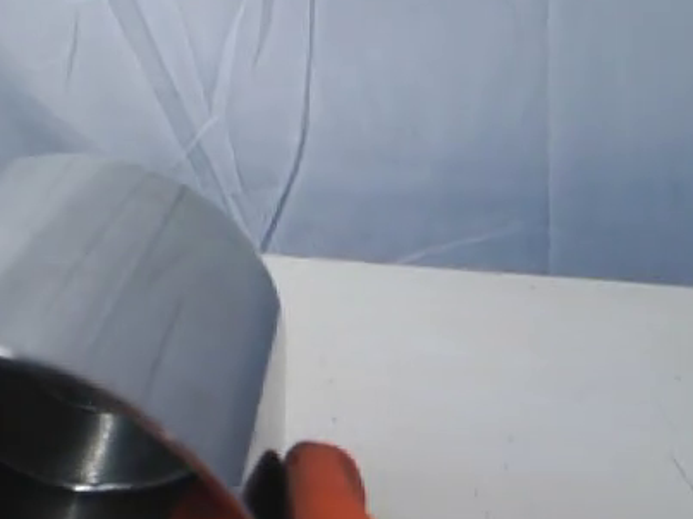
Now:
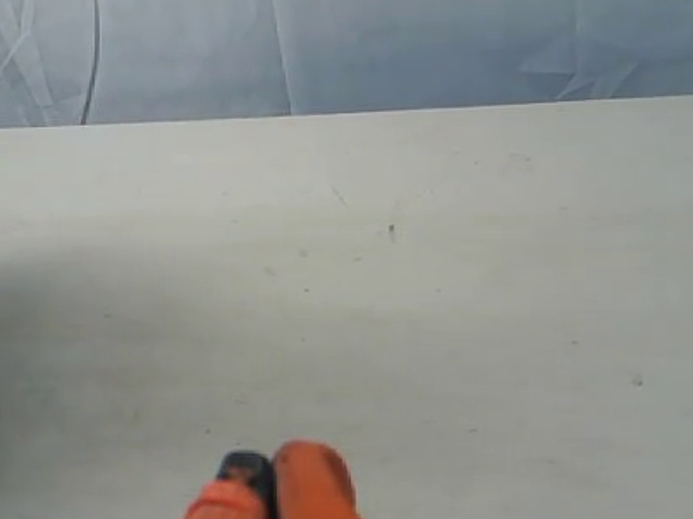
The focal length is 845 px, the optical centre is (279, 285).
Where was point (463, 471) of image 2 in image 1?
out of view
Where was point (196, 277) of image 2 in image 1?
out of view
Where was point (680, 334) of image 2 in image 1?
out of view
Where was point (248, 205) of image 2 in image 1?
[545, 465]
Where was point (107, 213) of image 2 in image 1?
[346, 445]
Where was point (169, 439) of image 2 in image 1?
out of view
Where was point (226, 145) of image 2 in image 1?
[487, 323]
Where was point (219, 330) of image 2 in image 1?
out of view
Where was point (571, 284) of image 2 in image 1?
out of view
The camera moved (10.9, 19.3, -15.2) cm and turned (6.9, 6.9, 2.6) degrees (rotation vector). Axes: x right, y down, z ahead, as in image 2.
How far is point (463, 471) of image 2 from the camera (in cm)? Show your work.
Match in image 1: out of view, so can't triangulate
Estimated depth ≈ 35.7 cm
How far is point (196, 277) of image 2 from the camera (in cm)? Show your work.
Match in image 1: out of view, so can't triangulate
Estimated depth ≈ 51.5 cm
